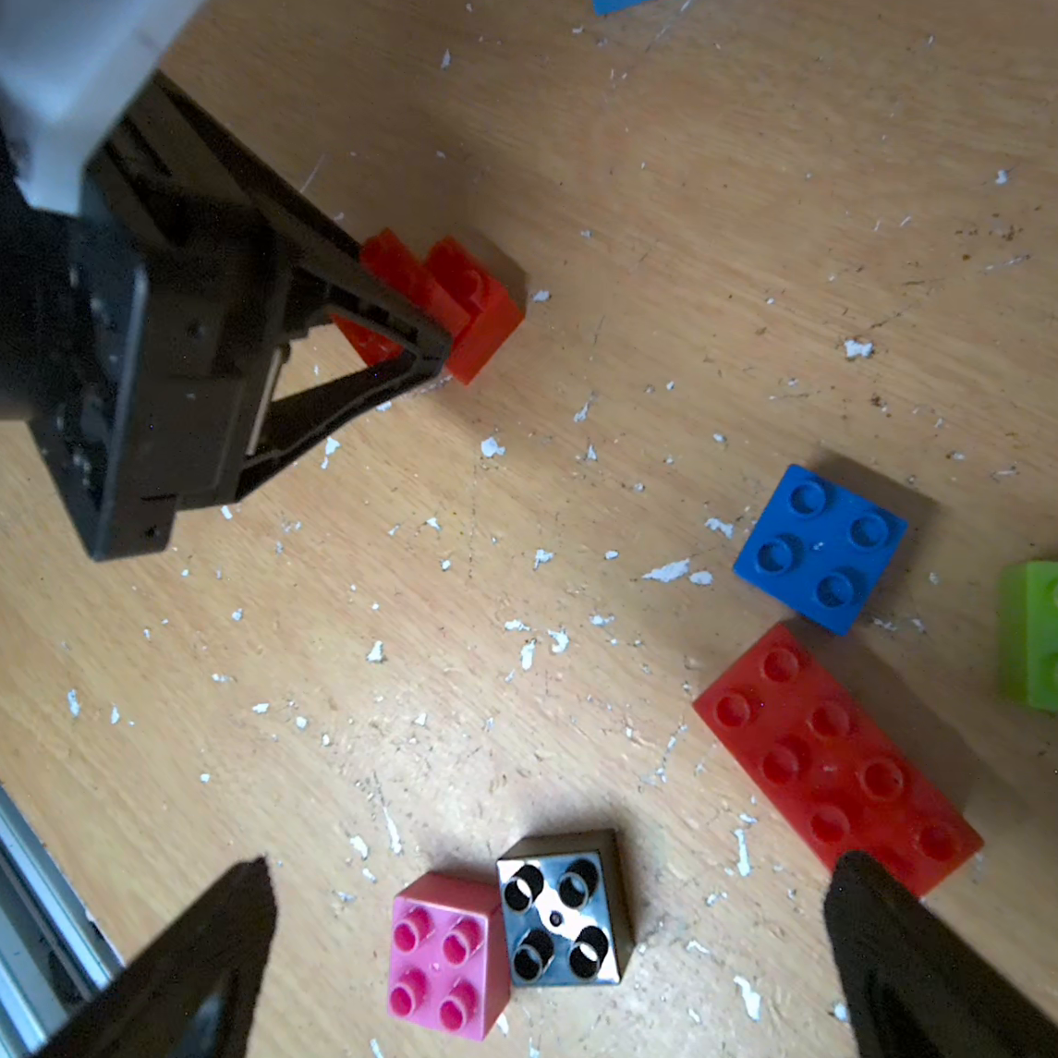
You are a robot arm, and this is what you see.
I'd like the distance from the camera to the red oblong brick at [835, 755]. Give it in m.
Around 0.152 m.
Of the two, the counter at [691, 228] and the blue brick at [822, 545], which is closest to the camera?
The blue brick.
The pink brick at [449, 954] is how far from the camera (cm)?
Around 17.5 cm.
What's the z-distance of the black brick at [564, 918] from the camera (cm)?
Around 16.9 cm.
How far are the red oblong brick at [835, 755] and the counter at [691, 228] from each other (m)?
Around 0.154 m.
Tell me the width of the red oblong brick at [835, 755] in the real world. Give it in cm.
Around 3.1 cm.
